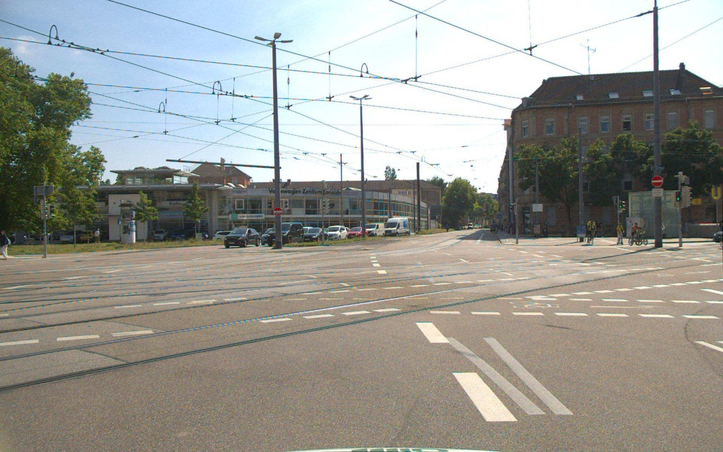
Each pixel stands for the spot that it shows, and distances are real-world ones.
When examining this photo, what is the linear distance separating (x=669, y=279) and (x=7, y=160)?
5826 cm

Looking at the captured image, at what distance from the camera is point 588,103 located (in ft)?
248

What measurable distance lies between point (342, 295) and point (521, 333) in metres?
5.10

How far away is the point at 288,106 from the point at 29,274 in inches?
426

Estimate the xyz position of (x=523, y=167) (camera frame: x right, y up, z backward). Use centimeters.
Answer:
(1737, 583, -6773)

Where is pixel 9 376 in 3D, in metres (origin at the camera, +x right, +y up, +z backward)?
(-3.57, -1.46, -6.07)

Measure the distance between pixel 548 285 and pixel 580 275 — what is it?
294 cm

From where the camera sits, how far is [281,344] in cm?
750

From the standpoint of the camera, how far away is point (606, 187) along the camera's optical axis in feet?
228

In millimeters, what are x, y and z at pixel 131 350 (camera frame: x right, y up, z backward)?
(-2802, -1454, -7214)

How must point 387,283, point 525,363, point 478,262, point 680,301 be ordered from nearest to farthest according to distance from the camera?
point 525,363
point 680,301
point 387,283
point 478,262

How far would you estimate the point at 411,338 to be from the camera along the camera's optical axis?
7.95 m

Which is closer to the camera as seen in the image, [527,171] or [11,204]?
[11,204]

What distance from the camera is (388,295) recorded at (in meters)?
12.7

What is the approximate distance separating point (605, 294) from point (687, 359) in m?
5.92

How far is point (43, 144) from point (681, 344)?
60.9 m

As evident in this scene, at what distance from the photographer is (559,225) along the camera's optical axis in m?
76.5

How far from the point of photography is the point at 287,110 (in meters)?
21.5

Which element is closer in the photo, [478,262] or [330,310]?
[330,310]

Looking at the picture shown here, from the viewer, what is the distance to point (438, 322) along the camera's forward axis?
30.0ft

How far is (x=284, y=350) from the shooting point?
713cm

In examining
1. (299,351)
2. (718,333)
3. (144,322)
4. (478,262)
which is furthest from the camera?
(478,262)

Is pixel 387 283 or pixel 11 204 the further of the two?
pixel 11 204
